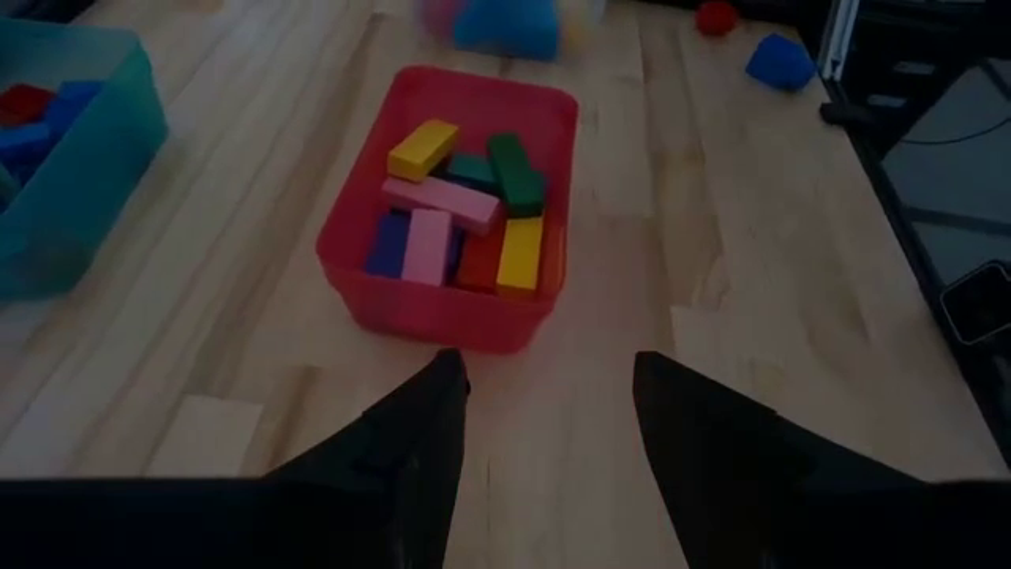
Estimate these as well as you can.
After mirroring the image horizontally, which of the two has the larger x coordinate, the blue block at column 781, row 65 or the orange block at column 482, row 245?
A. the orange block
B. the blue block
A.
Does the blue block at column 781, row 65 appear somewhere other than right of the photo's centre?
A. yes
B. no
B.
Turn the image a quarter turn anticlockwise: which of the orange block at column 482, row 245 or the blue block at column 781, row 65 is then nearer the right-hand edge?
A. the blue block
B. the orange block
B.
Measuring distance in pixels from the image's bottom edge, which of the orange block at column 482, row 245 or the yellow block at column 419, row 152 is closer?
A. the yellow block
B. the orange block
B.
